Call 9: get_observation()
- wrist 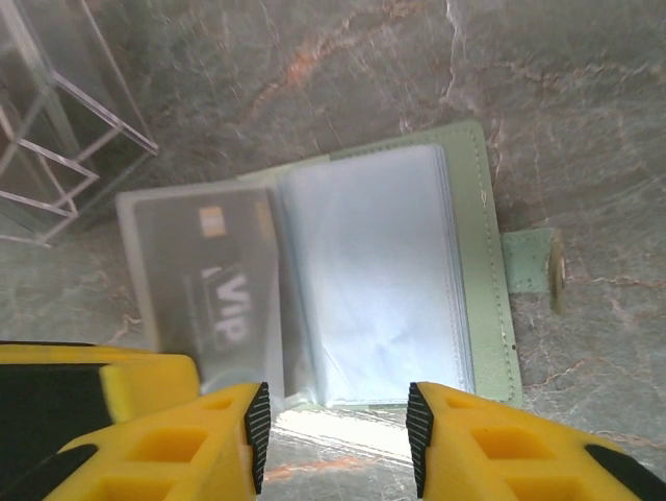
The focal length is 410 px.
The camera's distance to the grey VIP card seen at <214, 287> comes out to 15.1 cm.
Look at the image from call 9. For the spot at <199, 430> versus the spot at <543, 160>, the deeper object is the spot at <543, 160>.
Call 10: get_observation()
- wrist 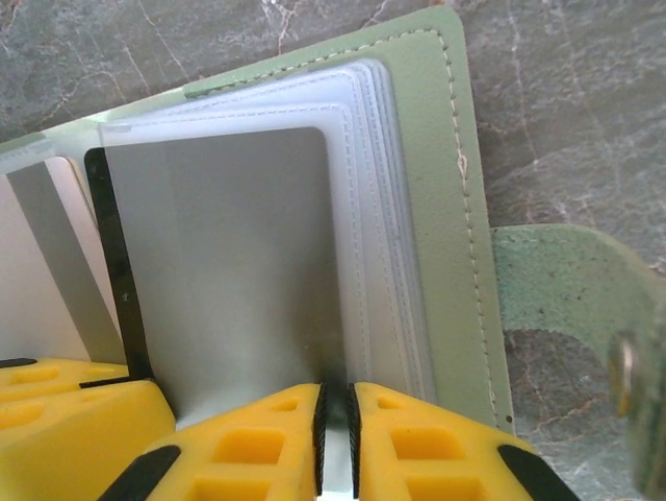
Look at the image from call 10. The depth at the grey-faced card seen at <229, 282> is 9.3 cm.
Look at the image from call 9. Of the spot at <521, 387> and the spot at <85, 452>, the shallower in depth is the spot at <85, 452>.
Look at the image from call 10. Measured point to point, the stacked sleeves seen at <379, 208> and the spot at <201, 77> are 5.0 cm apart.
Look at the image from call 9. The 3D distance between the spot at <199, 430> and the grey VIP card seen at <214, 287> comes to 8.6 cm.
